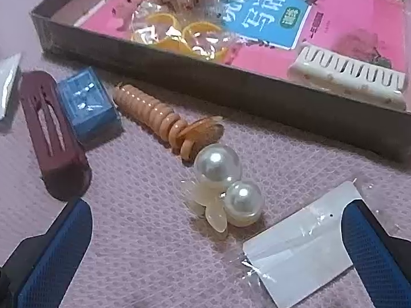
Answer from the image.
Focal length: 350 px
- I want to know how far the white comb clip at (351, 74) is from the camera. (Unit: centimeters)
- 19.8 cm.
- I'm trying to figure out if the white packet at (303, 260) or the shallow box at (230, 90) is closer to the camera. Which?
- The white packet.
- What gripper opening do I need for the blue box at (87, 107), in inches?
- 1.2 in.
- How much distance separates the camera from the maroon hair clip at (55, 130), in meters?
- 0.217 m.
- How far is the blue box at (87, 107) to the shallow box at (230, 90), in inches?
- 3.6 in.
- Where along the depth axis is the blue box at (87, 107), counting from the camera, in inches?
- 8.4 in.
